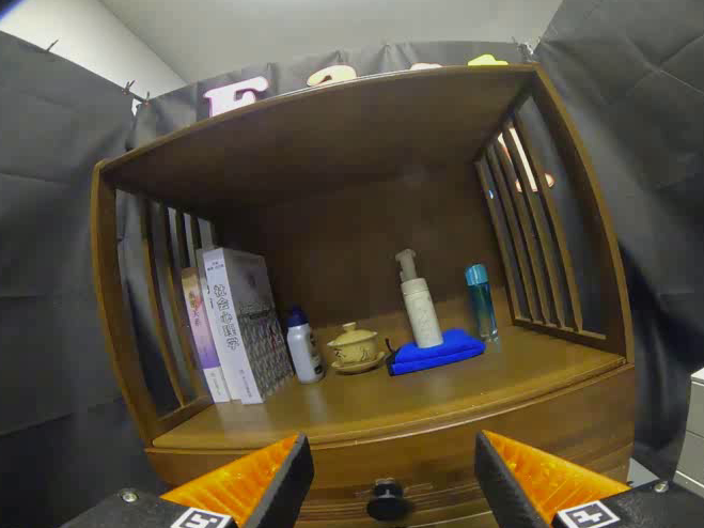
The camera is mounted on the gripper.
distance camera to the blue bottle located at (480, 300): 532 mm
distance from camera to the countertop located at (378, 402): 360 mm
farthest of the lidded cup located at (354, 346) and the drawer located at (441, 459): The lidded cup
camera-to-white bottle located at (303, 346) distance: 504 mm
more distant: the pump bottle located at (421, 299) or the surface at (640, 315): The surface at (640, 315)
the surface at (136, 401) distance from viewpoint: 307 mm
